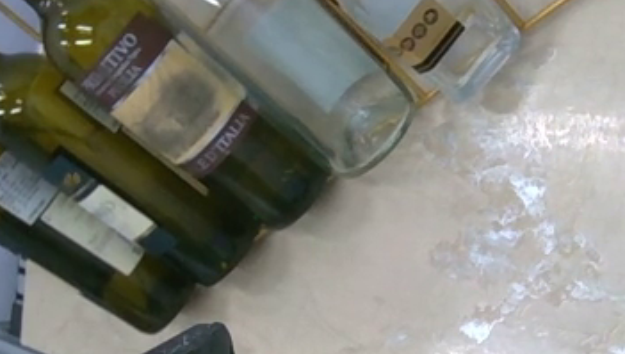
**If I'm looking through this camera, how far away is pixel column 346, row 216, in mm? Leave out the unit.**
600

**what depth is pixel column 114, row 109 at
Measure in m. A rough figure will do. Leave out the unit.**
0.54

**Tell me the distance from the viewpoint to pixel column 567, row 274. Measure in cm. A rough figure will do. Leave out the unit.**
48

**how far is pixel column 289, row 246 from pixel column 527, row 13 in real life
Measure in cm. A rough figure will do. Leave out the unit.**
26

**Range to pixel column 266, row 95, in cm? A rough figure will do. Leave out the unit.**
54

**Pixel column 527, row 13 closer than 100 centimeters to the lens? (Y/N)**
Y.

